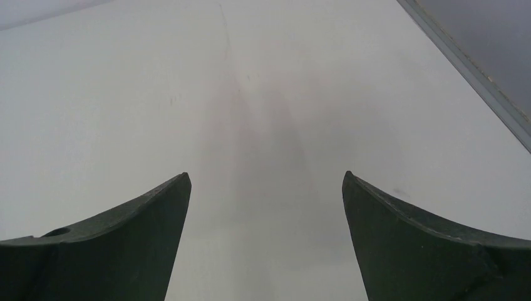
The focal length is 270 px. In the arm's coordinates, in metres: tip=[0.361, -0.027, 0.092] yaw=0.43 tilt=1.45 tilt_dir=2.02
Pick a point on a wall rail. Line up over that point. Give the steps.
Wall rail: at (469, 69)
Spot straight below the gripper: (281, 225)
Gap right in the image ~ 0.214 m
Gap up in the image ~ 0.169 m
Image right, in the arm's axes = (cos(yaw), sin(yaw)) = (cos(0.43), sin(0.43)) = (0.909, 0.417)
Image up, in the arm's axes = (-sin(yaw), cos(yaw)) = (-0.417, 0.909)
Move = gap right * image right + gap up * image up = 0.214 * (0.909, 0.417) + 0.169 * (-0.417, 0.909) = (0.124, 0.243) m
New position = tip + move = (0.361, -0.027) + (0.124, 0.243) = (0.485, 0.216) m
Distance to move = sqrt(0.124**2 + 0.243**2) = 0.273 m
Lined up before moving (within 0.02 m)? 0.273 >= 0.02, so no
